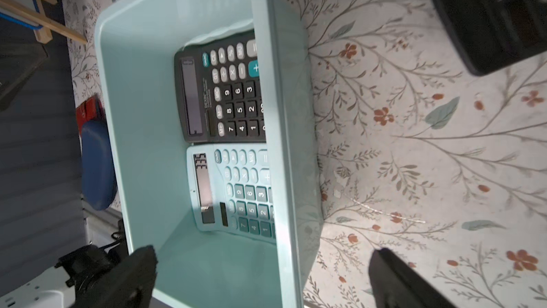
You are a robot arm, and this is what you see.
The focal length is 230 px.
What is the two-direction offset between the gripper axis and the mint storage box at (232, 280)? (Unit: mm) Left by 36mm and down by 159mm.
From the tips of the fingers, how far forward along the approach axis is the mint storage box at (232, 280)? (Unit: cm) 9.1cm.
